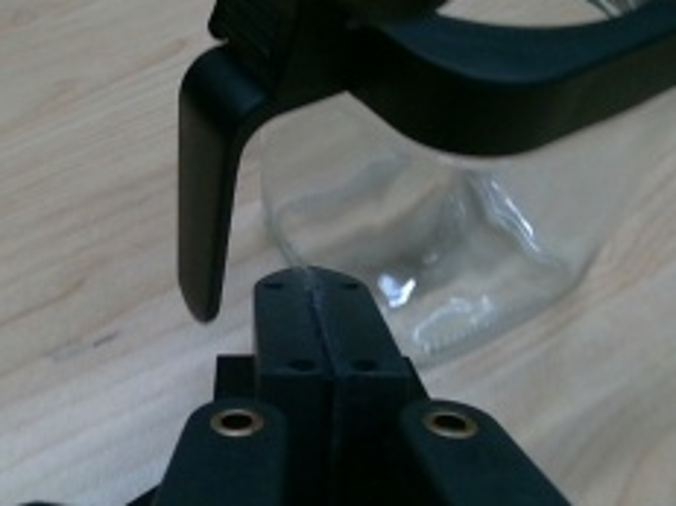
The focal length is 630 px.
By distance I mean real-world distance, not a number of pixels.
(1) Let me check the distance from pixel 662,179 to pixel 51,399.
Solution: From pixel 662,179 to pixel 51,399 it is 19.3 centimetres.
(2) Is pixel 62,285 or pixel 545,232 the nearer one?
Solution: When pixel 62,285 and pixel 545,232 are compared by distance to the camera, the closer is pixel 62,285.
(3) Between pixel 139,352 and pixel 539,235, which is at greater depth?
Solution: As for pixel 139,352 and pixel 539,235, the farther away is pixel 539,235.
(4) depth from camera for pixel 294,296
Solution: The distance between the lens and pixel 294,296 is 10.5 centimetres.
